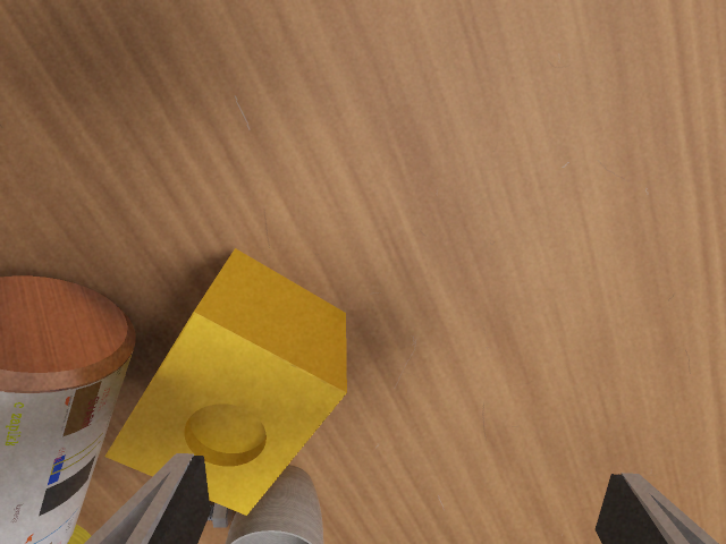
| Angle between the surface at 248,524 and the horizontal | 88° |
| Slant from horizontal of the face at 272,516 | 88° |
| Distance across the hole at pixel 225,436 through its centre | 0.03 m |
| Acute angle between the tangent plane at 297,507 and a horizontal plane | 85° |
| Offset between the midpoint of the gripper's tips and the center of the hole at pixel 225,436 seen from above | 0.06 m |
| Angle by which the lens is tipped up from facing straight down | 23° |
